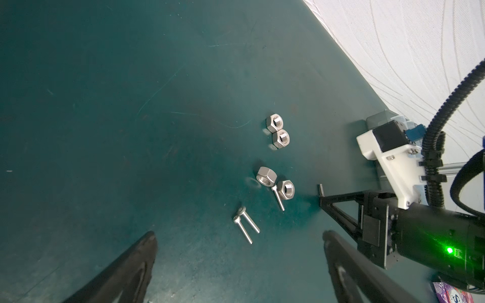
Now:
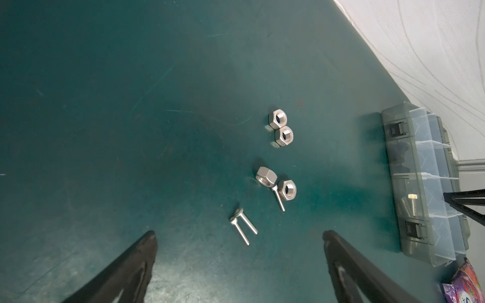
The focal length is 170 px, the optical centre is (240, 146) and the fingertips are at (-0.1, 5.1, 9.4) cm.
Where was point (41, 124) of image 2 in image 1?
[47, 123]
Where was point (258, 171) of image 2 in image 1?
[258, 171]
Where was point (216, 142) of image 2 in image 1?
[219, 143]
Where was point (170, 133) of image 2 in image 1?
[175, 134]
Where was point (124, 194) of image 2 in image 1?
[130, 192]
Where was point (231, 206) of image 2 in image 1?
[234, 205]
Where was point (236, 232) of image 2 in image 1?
[239, 231]
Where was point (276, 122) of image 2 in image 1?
[273, 126]
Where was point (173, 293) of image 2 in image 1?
[179, 294]
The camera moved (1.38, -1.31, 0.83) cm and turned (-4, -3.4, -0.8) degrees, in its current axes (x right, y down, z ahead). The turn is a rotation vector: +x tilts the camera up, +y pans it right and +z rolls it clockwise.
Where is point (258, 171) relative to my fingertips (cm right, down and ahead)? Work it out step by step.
Same point in image 1: (258, 171)
Lens distortion: small
Without the rotation = (258, 171) rotated by (4, 3.4, 0.8) degrees = (268, 159)
Parallax in y = 159 - 171 = -12 px
Pixels from centre = 159 - 146 = 13 px
Depth = (focal length · move down - pixels from centre · move ahead) / parallax = (170 · (-1.31) - 13 · 0.83) / (-12) = (-222.7 - 10.79) / (-12) = -233.49 / (-12) = 19.5 cm
Right of the camera ≈ 2.1 cm
Down from the camera ≈ 2.7 cm
Offset = (right, down, depth) - fingertips = (2.1, 2.7, 19.5) - (-0.1, 5.1, 9.4) = (2.2, -2.4, 10.1) cm
Would closing now pinch that exact spot? no
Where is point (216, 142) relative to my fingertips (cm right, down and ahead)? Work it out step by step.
Same point in image 1: (219, 143)
Lens distortion: small
Without the rotation = (219, 143) rotated by (4, 3.4, 0.8) degrees = (229, 131)
Parallax in x = 229 - 216 = 13 px
Pixels from centre = 229 - 240 = -11 px
Depth = (focal length · move right - pixels from centre · move ahead) / parallax = (170 · 1.38 - (-11) · 0.83) / 13 = (234.6 - (-9.13)) / 13 = 243.73 / 13 = 18.7 cm
Right of the camera = (x - centre x) · depth / focal length = (216 - 240) · 18.7 / 170 = -2.6 cm
Down from the camera = (y - centre y) · depth / focal length = (142 - 146) · 18.7 / 170 = -0.4 cm
Offset = (right, down, depth) - fingertips = (-2.6, -0.4, 18.7) - (-0.1, 5.1, 9.4) = (-2.5, -5.5, 9.3) cm
Would closing now pinch that exact spot? no
